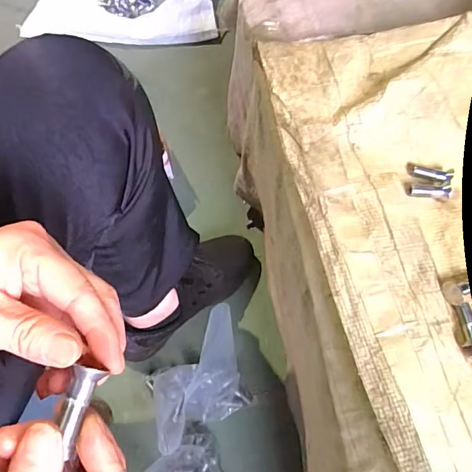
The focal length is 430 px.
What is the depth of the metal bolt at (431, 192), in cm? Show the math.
Edges: (406, 190), (451, 193)
Physical size ≈ 4.1 cm
Apparent size = √((451 − 406)² + (193 − 190)²) = 45 px
Distance from the camera = focal length × physical size ÷ apparent size = 430 × 4.1 ÷ 45 = 39.2 cm
